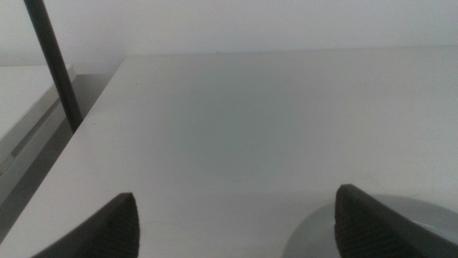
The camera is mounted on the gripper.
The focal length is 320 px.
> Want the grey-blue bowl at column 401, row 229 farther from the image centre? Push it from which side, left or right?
left
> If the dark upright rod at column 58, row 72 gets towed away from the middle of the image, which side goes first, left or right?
left
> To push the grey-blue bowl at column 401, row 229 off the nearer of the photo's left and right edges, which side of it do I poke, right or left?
left
